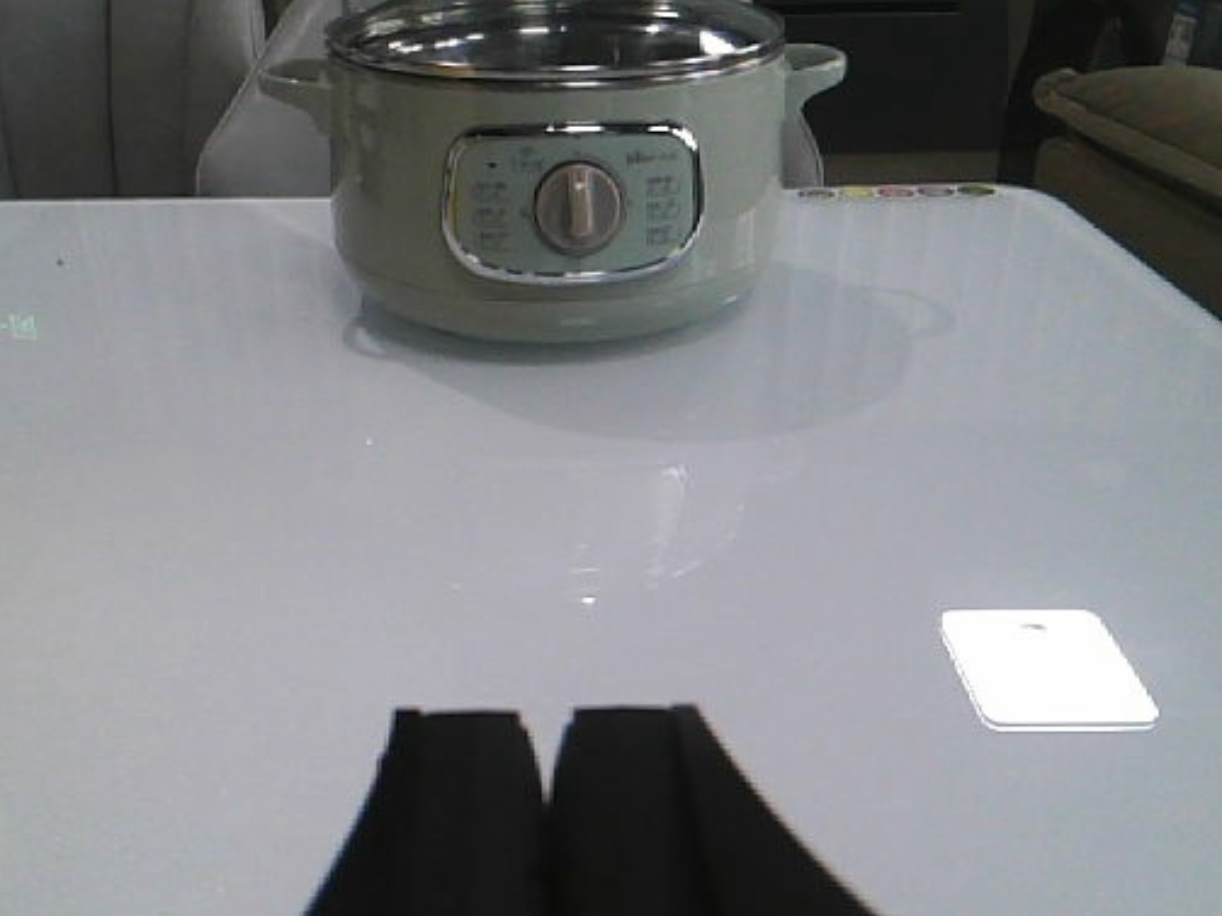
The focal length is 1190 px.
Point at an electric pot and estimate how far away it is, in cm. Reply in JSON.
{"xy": [555, 132], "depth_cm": 53.4}
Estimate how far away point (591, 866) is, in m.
0.10
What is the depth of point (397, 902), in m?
0.09
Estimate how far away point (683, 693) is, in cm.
37.8
